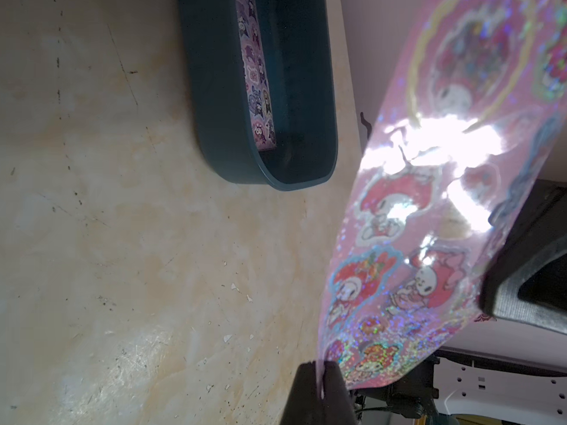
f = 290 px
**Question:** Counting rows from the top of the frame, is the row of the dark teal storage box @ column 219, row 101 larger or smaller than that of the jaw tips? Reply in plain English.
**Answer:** The row number is smaller for the dark teal storage box @ column 219, row 101.

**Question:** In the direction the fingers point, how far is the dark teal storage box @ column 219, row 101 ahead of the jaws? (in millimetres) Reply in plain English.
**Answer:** The dark teal storage box @ column 219, row 101 is 163 millimetres ahead.

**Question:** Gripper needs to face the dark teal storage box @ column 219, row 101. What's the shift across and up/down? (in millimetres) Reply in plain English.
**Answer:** Go 69 millimetres left and 62 millimetres up.

